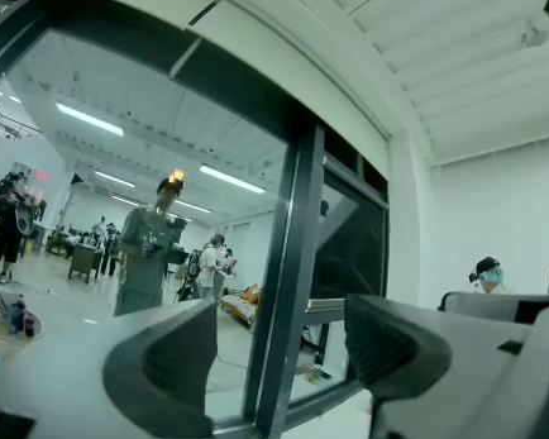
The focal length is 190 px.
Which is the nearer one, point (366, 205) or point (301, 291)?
point (301, 291)

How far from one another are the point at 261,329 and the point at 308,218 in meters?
0.567

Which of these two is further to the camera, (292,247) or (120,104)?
(120,104)

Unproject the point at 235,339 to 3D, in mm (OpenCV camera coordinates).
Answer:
(-599, 1872, 2703)

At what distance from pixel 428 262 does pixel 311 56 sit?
5.646 feet

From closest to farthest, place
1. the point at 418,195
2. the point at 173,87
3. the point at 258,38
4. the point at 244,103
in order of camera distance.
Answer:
1. the point at 258,38
2. the point at 244,103
3. the point at 418,195
4. the point at 173,87

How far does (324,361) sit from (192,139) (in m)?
3.109

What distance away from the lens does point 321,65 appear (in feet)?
3.218

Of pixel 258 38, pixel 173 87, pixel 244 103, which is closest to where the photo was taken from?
pixel 258 38

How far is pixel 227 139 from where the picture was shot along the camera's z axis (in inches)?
98.44

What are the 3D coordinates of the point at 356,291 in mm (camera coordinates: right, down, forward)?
(501, 453, 1099)

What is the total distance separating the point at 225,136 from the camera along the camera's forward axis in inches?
95.47

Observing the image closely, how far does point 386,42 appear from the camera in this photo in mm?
939

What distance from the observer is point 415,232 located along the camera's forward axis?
1.206 metres

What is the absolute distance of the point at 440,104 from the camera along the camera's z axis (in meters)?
1.274

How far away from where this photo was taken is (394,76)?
46.92 inches

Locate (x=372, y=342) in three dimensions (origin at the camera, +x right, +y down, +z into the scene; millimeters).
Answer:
(40, 52, 68)

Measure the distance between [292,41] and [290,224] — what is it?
1.071 m

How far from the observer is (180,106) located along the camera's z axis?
194.1 cm

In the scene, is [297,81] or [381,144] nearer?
[297,81]

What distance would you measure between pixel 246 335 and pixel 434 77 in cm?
405.5

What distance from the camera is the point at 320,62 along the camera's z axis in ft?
3.187

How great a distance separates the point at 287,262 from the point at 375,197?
863 millimetres
